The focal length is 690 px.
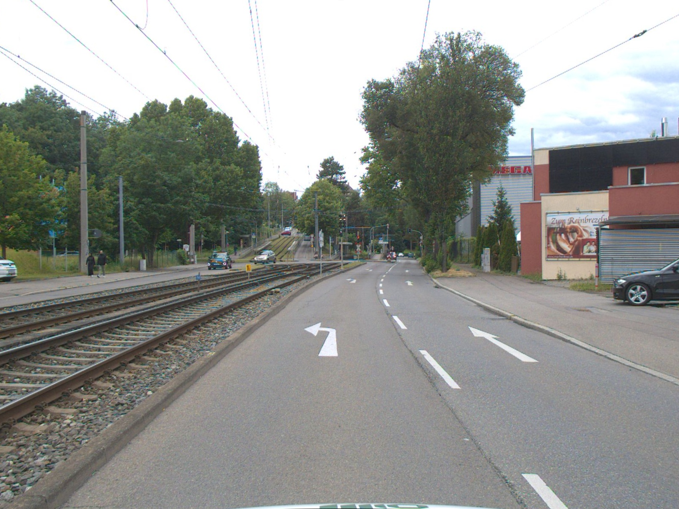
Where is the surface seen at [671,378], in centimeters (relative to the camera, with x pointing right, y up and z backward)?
(431, -153, -891)

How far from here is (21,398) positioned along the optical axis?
729cm

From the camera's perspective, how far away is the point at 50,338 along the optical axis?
38.9 feet

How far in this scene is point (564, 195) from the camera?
32.3 metres

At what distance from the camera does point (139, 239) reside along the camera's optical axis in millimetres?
60243

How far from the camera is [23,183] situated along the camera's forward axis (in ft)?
129

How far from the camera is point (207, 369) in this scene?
8532 millimetres

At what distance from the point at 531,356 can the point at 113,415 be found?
6.69m

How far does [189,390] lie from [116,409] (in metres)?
1.14

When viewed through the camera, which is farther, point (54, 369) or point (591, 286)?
point (591, 286)

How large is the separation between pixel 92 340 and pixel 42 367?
2.63 meters

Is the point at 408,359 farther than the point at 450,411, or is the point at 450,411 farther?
the point at 408,359

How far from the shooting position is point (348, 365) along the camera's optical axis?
921 centimetres

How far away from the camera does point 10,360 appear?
30.0 ft

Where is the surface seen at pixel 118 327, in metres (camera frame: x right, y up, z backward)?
(-4.40, -1.38, -13.63)

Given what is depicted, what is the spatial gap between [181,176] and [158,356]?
5678cm

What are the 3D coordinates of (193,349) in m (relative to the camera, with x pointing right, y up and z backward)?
(-2.24, -1.39, -10.51)

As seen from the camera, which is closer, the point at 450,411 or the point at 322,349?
the point at 450,411

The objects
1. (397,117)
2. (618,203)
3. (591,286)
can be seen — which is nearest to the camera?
(591,286)

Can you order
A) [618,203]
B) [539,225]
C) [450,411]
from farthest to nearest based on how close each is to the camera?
[539,225], [618,203], [450,411]

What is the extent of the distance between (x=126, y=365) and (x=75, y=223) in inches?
1776

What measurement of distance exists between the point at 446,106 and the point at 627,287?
2531 cm

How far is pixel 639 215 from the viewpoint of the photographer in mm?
28165
